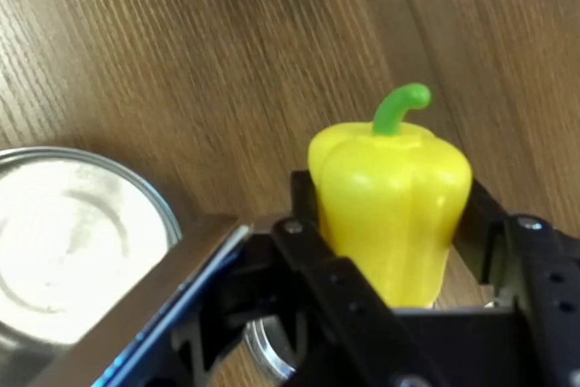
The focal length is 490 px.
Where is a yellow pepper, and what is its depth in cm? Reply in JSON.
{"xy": [390, 172], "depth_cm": 14.6}
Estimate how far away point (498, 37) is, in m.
0.24
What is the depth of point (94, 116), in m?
0.20
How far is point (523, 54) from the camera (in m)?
0.25
